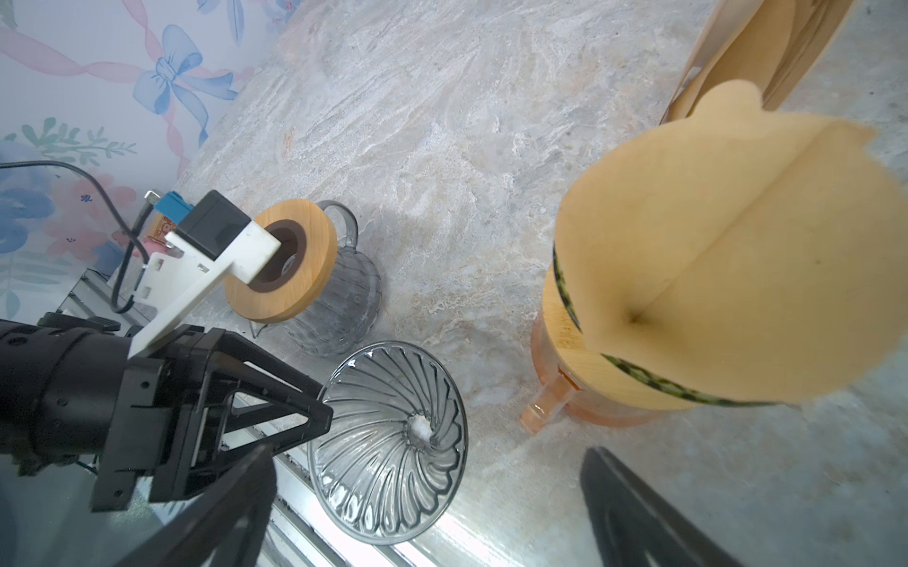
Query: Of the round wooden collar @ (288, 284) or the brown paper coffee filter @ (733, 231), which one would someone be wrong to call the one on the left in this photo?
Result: The brown paper coffee filter.
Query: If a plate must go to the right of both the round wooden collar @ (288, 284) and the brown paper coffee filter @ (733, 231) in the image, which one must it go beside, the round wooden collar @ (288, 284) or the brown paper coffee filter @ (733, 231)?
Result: The brown paper coffee filter.
